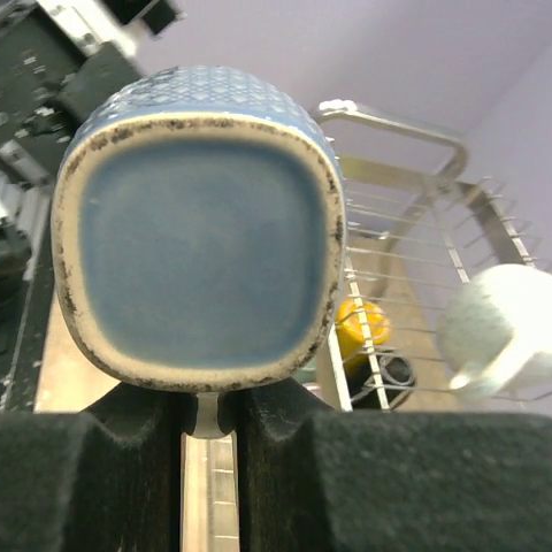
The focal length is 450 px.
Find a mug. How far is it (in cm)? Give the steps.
Location: (503, 338)
Endpoints: (492, 267), (523, 387)
Apparent size = sqrt((523 - 492)^2 + (387 - 267)^2) = 124 px
Actual size: about 9.4 cm
Depth = focal length * actual size / apparent size = 450 * 9.4 / 124 = 34.1 cm
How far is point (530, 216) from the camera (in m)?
0.698
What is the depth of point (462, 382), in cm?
34.3
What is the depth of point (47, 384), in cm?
62.2
